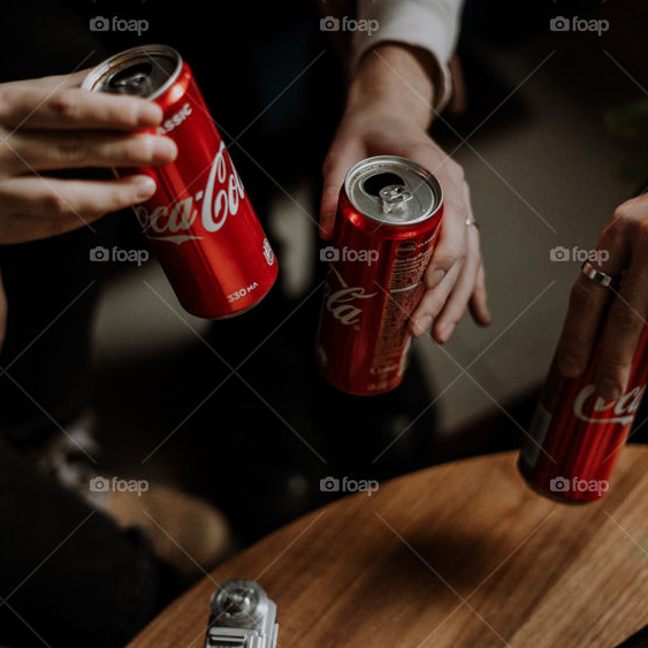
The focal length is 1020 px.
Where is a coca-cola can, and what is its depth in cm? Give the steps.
Position in the image: (192, 190)
Edges: (139, 47), (236, 314)
Size in the image = sqrt((236 - 139)^2 + (314 - 47)^2) = 284 px
True size: about 13.9 cm
Depth = focal length * true size / size in the image = 1020 * 13.9 / 284 = 49.9 cm
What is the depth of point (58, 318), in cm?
75.1
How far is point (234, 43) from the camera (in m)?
0.859
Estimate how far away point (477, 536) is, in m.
0.582
